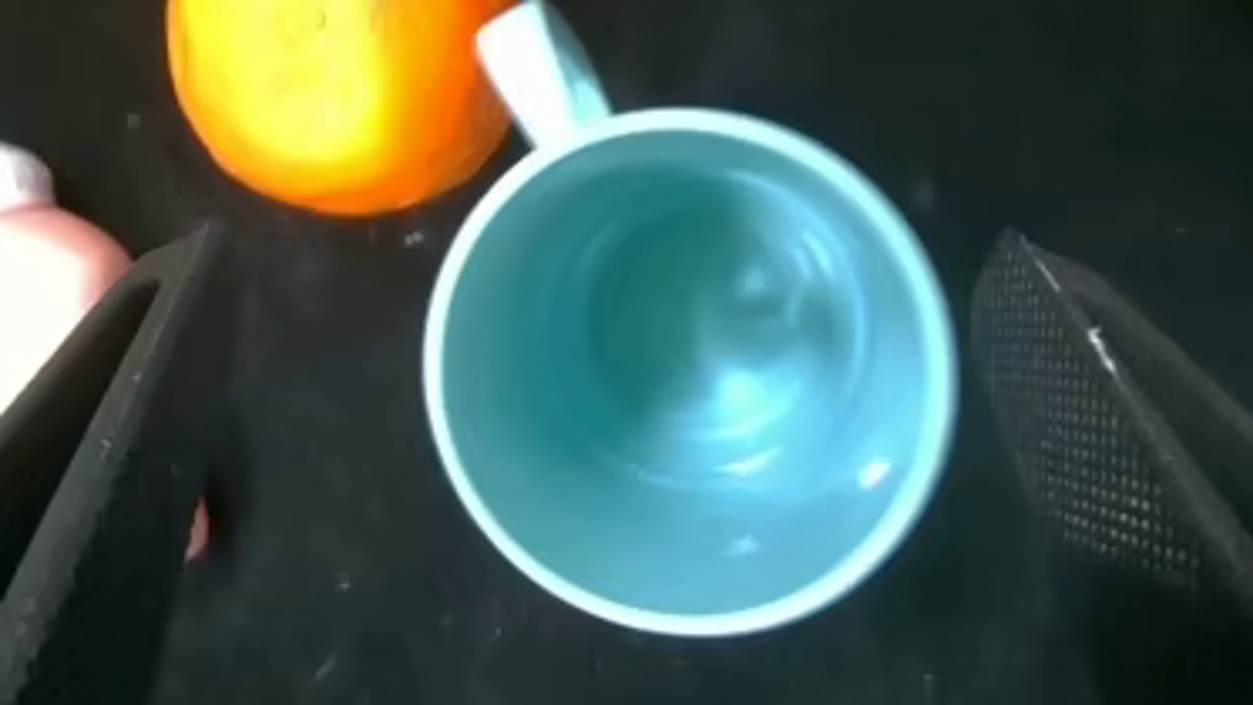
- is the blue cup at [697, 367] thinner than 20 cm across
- Yes.
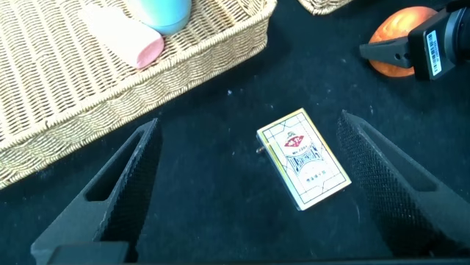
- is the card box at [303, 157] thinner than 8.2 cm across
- Yes.
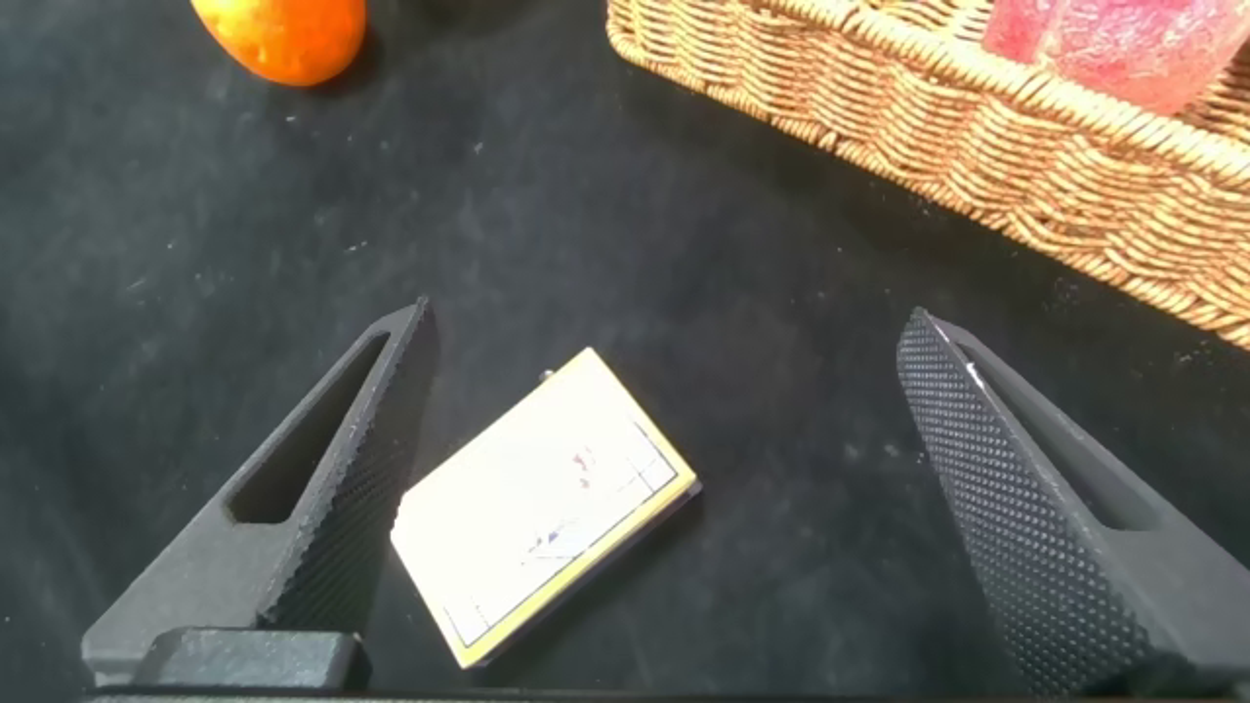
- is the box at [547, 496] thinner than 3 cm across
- No.
